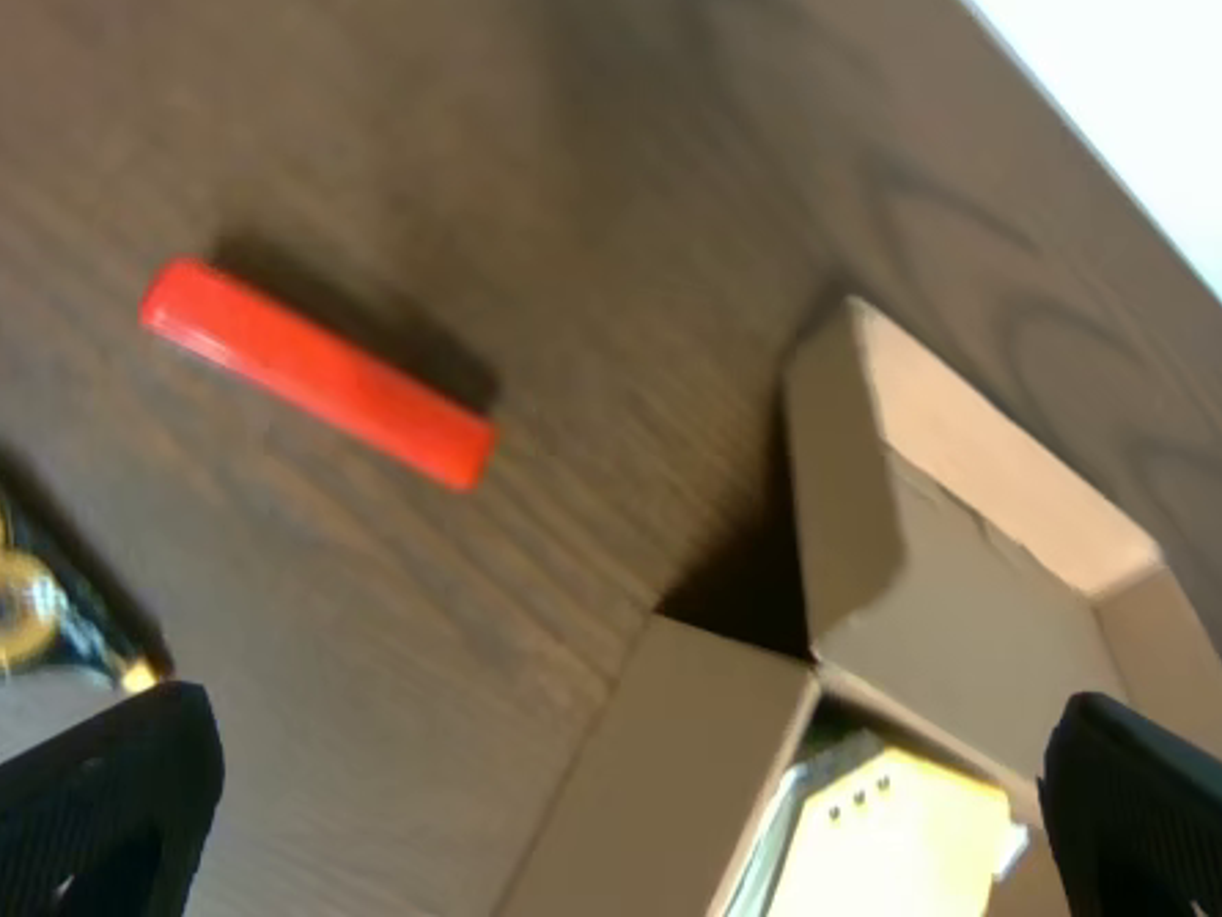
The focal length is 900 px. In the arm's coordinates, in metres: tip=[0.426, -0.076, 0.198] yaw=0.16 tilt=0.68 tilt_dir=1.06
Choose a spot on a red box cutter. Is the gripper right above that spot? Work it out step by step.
Red box cutter: pixel (201, 311)
Going straight down, the gripper lands at: (327, 565)
Offset right in the image ≈ -0.039 m
Offset up in the image ≈ 0.070 m
Image right, in the arm's axes = (cos(yaw), sin(yaw)) = (cos(0.16), sin(0.16)) = (0.987, 0.159)
Image up, in the arm's axes = (-sin(yaw), cos(yaw)) = (-0.159, 0.987)
Move = offset right * image right + offset up * image up = -0.039 * (0.987, 0.159) + 0.070 * (-0.159, 0.987) = (-0.050, 0.063) m
Goal = tip + move = (0.426, -0.076) + (-0.050, 0.063) = (0.376, -0.013) m
Distance to move = sqrt((-0.050)^2 + 0.063^2) = 0.080 m
Lined up (within 0.02 m)? 0.080 >= 0.02, so no
